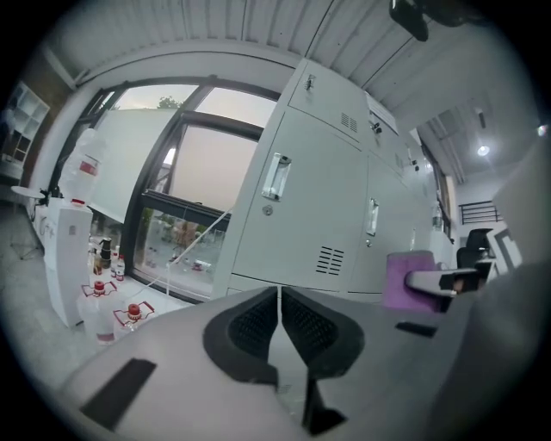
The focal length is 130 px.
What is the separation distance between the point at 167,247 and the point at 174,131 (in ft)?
3.459

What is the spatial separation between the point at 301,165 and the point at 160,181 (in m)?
1.336

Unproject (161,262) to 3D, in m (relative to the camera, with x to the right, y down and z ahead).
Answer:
(-1.035, 0.364, 0.915)

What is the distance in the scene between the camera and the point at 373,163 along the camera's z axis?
0.354m

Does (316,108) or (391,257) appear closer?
(391,257)

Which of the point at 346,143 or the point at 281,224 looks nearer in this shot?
the point at 281,224

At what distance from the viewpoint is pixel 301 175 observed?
0.288 metres

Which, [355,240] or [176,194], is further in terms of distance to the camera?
[176,194]

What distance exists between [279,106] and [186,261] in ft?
4.147

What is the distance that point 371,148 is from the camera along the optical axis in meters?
0.361

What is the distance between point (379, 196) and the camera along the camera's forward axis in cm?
34.7

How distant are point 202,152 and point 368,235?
137.4 cm

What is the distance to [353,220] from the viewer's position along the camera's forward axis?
12.34 inches

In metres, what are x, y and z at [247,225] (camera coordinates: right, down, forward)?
(-0.058, 0.007, 0.253)

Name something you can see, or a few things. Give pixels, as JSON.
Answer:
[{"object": "purple cloth", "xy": [399, 268]}]

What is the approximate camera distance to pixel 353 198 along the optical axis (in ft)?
1.046

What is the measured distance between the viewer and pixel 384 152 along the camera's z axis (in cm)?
38.0

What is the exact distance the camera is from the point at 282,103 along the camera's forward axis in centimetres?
29.4
